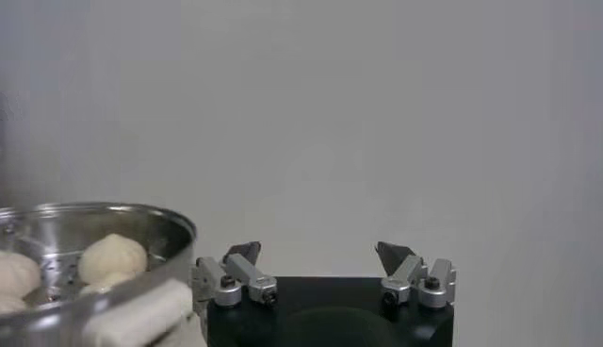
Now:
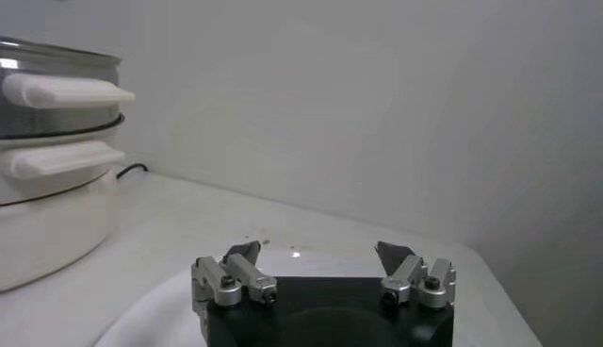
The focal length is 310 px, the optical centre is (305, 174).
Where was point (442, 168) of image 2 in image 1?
[575, 327]
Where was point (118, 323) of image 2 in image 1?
out of view
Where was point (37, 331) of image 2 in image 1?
out of view
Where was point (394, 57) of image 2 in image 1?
[490, 190]
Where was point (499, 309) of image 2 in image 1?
out of view
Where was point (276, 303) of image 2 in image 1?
on the gripper
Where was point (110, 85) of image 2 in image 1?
[182, 290]
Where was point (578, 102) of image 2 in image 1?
out of view
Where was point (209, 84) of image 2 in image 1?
[281, 214]
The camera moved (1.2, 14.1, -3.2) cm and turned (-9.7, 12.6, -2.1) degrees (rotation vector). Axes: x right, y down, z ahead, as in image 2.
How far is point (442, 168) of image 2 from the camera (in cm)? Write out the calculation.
Match in image 1: (575, 327)
Lens distortion: small
With the camera's turn undone = (575, 327) rotated by (9.7, -12.6, 2.1) degrees = (458, 257)
Shift in y = 257 - 168 = 89 px
Pixels from centre = 257 - 174 = 83 px
Depth = (focal length * move down - pixels from centre * move ahead) / shift = (310 * 14.1 - 83 * (-3.2)) / 89 = (4371 - (-265.6)) / 89 = 4636.6 / 89 = 52.1 cm
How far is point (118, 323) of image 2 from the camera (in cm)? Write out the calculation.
Match in image 1: out of view, so can't triangulate
Estimated depth: about 24.4 cm
